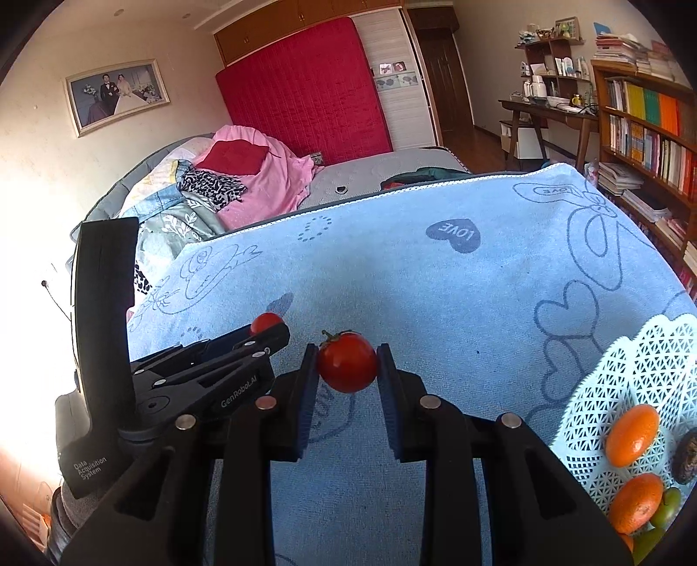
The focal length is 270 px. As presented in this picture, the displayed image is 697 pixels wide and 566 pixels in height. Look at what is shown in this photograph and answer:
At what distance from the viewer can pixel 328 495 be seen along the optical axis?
0.444ft

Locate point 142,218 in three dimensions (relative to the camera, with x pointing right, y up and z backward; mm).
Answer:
(-880, 292, -889)

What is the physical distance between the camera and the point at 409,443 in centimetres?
6.2

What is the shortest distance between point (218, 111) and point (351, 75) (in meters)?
1.612

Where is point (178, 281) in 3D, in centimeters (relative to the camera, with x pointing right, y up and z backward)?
(-29.2, 0.7, -40.4)

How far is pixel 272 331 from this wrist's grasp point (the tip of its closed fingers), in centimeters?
8.4

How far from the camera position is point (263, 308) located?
0.291 meters

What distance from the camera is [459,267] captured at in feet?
0.826

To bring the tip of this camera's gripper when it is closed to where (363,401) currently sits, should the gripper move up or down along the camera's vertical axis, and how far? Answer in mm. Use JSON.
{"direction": "down", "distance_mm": 48}

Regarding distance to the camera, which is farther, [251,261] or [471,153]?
[471,153]

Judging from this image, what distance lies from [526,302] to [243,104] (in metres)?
3.530

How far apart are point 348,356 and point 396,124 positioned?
3.315 meters

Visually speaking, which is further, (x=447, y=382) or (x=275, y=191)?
(x=275, y=191)

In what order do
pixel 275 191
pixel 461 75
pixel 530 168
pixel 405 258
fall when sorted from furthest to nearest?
pixel 461 75
pixel 530 168
pixel 275 191
pixel 405 258

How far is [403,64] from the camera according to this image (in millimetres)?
2310

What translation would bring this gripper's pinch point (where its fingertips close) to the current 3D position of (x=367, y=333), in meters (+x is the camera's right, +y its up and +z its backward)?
(0.017, -0.005, -0.099)

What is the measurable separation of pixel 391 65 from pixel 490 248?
3.320 metres

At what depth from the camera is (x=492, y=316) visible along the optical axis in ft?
0.653

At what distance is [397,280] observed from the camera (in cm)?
26.5

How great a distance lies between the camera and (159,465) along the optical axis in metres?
0.045

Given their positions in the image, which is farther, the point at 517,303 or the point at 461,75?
the point at 461,75

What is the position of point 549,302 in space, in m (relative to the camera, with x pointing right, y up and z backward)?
(0.178, -0.015, -0.184)

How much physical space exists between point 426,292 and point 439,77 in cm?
547.7

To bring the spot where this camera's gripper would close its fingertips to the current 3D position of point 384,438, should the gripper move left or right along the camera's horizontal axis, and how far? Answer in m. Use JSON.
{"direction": "right", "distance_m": 0.025}

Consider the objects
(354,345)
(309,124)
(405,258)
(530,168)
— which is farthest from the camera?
(309,124)

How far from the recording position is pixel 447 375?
0.582 feet

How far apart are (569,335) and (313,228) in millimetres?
364
